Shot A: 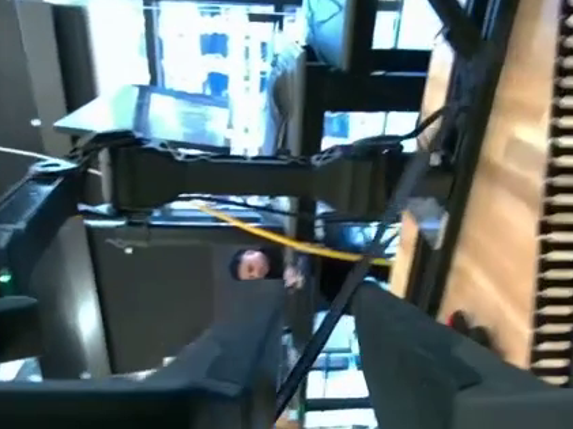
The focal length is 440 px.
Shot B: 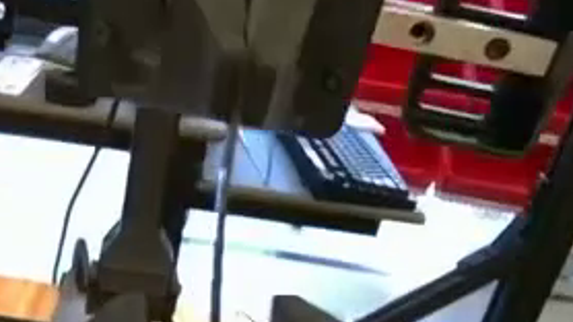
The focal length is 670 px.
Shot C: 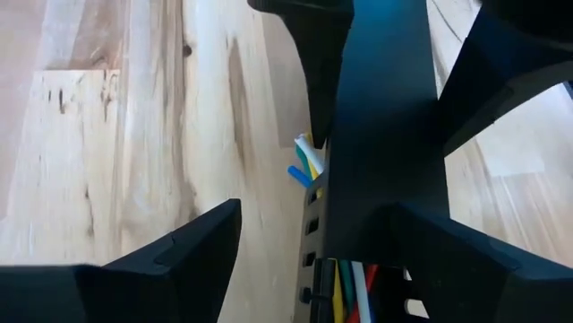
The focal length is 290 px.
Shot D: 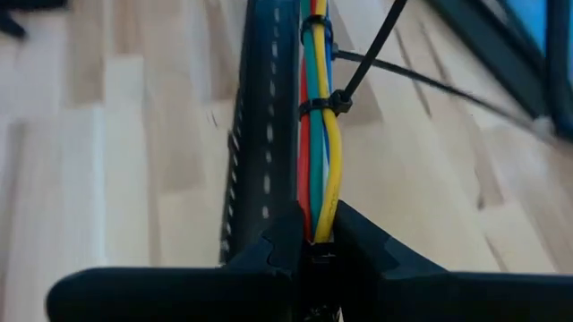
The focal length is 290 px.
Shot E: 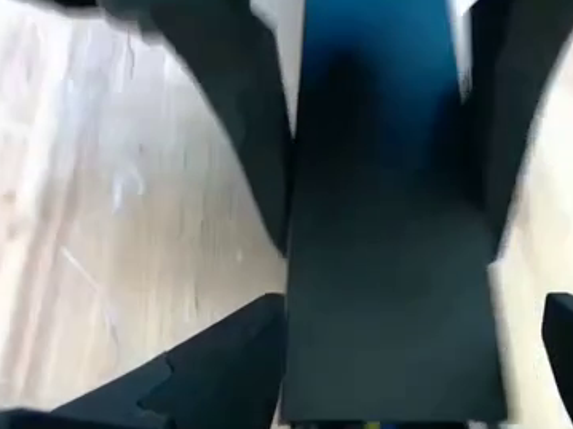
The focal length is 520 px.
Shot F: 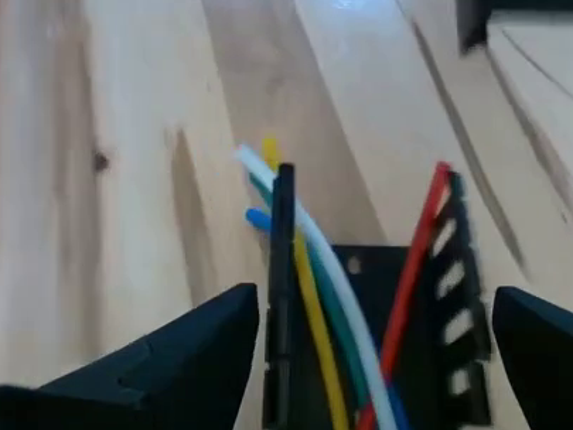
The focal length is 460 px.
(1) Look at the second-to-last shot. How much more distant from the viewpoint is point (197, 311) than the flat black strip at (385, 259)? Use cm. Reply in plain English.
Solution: That's about 4.0 cm.
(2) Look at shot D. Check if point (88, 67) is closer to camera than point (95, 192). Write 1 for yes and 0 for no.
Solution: 0
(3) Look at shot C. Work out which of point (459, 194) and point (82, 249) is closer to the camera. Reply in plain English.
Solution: The closer one is point (82, 249).
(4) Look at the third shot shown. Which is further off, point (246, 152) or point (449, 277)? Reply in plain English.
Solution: The more distant is point (246, 152).
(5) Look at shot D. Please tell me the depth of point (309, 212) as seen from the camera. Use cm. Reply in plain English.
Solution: I'd say 8.9 cm.
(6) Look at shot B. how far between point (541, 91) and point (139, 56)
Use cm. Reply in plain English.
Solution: It's about 11.0 cm.
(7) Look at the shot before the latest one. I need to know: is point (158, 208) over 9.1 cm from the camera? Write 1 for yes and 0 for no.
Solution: 1
